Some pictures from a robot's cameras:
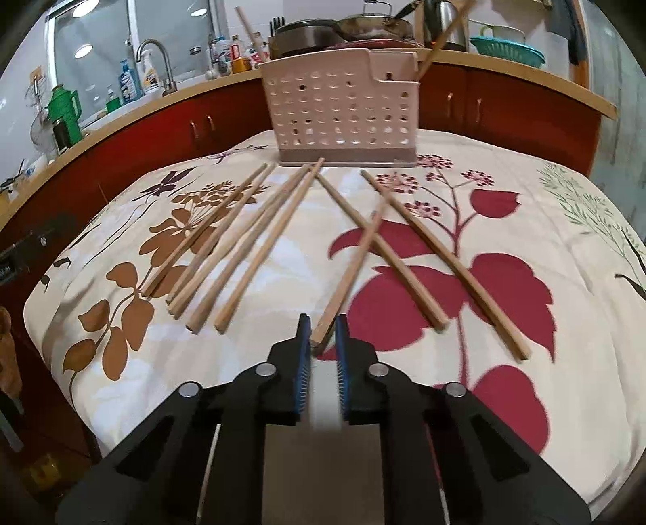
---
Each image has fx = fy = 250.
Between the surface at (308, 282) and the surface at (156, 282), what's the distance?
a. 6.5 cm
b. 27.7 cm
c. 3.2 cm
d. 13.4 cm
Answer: d.
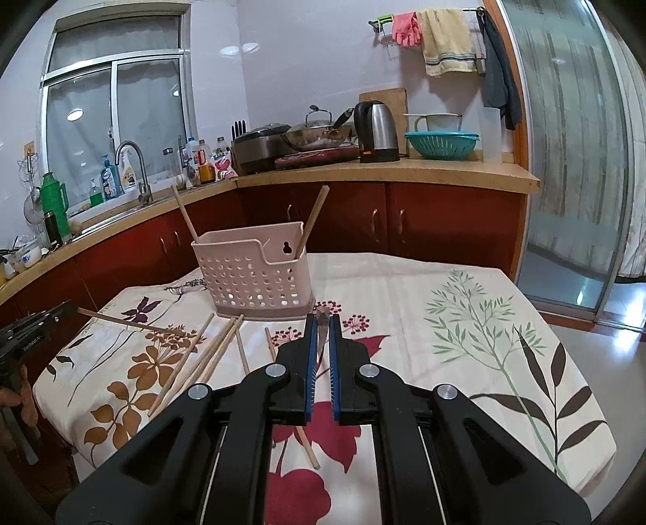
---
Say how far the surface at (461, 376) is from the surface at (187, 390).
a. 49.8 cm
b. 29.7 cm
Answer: b.
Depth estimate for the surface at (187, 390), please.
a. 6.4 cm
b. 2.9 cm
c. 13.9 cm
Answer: a.
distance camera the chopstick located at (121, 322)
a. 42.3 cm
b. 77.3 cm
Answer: a.
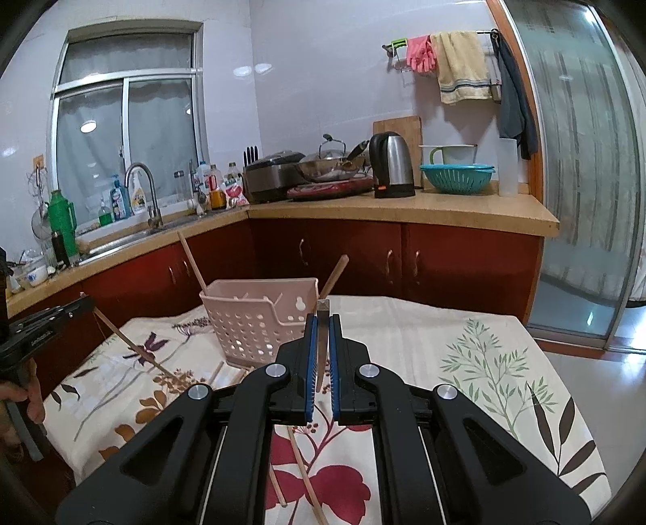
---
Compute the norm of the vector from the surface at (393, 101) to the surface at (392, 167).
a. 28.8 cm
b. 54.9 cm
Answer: b.
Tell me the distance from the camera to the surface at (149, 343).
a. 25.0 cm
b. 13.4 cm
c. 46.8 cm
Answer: c.
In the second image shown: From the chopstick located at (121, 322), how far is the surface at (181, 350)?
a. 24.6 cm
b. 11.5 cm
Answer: a.
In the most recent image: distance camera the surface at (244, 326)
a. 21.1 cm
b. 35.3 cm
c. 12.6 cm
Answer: b.
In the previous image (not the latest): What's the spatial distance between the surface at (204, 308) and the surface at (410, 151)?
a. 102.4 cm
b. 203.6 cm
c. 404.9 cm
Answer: a.
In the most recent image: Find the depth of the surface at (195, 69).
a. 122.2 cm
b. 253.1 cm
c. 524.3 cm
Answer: a.
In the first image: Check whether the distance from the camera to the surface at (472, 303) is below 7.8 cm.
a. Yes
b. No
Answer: b.
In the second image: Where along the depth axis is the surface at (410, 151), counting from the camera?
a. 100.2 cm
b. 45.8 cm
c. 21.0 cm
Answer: a.
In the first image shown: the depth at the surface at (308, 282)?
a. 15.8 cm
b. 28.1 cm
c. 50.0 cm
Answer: a.
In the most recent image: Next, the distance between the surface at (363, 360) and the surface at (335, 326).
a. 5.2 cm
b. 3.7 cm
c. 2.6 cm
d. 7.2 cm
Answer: c.
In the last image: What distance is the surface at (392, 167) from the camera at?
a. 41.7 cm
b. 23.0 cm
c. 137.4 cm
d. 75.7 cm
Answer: d.
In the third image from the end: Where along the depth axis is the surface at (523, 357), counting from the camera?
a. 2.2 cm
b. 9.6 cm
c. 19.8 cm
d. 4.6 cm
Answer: b.
